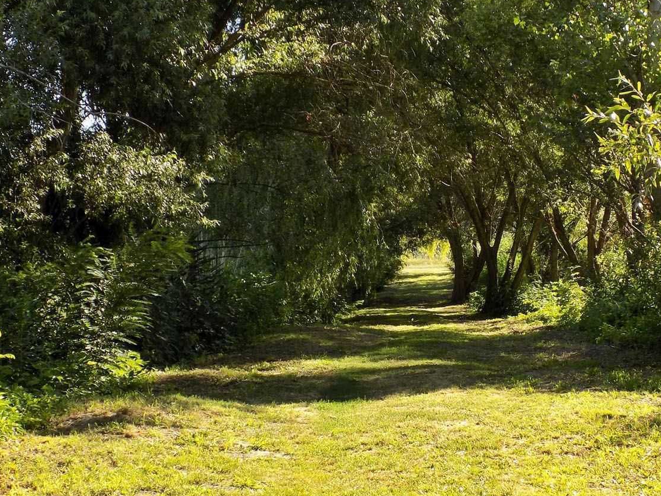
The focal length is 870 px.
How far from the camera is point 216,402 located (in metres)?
10.6

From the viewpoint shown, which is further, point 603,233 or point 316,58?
point 603,233

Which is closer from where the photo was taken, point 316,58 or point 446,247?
point 316,58

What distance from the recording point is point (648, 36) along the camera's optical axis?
1366cm

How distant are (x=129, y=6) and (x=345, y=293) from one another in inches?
645

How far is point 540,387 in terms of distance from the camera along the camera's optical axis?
11.1 metres

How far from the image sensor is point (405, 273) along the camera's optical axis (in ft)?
259

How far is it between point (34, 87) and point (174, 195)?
2622 millimetres

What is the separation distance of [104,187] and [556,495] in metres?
8.38

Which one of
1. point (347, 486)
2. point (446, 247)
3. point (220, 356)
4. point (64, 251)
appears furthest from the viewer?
point (446, 247)

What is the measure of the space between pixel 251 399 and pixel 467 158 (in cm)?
1384

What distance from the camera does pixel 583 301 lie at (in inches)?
735

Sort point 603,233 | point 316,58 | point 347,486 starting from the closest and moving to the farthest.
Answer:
point 347,486, point 316,58, point 603,233

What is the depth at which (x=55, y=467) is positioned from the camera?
23.9 ft

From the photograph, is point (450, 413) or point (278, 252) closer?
point (450, 413)

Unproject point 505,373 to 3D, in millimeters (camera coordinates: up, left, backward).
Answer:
(-1878, -2623, -12807)

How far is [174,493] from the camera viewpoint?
696 cm

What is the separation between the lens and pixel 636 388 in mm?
10356

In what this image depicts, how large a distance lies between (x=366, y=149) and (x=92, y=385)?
10.1 metres

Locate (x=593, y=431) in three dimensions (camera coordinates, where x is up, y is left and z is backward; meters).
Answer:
(-1.81, -2.59, -8.33)

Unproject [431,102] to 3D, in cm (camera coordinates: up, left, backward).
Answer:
(353, -248, -2132)

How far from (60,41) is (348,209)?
7434mm

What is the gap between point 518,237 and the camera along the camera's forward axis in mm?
32074
